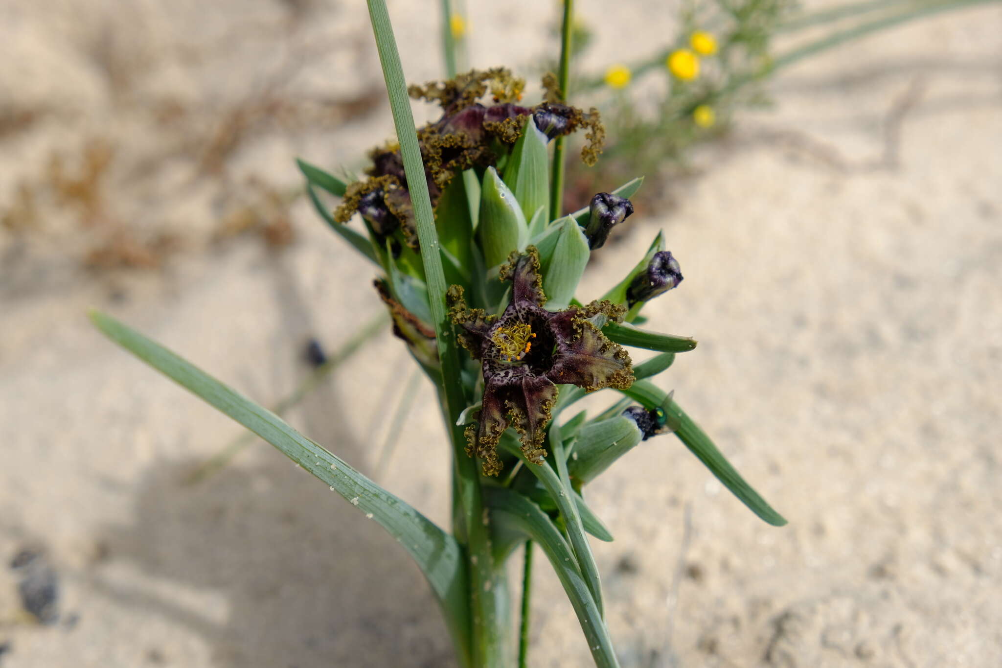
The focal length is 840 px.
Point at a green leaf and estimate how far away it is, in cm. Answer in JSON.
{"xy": [322, 467], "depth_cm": 18.3}
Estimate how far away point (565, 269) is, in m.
0.183
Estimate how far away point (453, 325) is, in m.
0.188
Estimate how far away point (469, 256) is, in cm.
21.2
